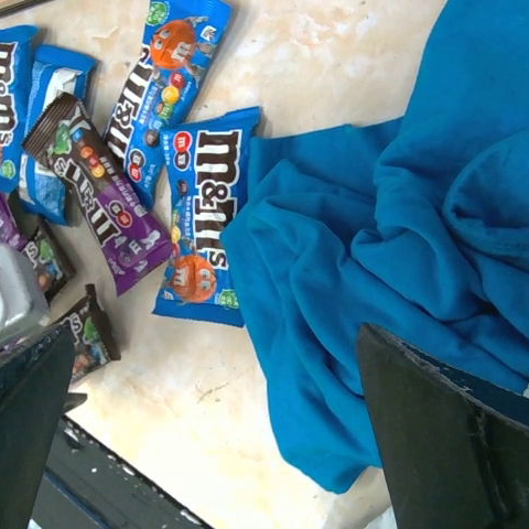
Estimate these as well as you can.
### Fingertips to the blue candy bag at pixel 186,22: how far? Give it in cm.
About 22.3 cm from the blue candy bag at pixel 186,22.

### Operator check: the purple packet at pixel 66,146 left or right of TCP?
I'm going with left.

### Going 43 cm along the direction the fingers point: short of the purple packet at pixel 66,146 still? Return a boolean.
False

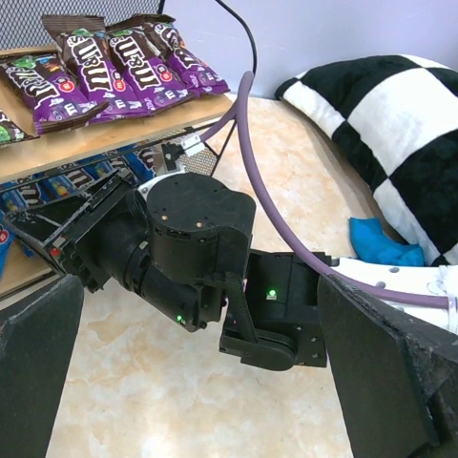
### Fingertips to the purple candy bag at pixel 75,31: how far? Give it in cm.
About 34.1 cm from the purple candy bag at pixel 75,31.

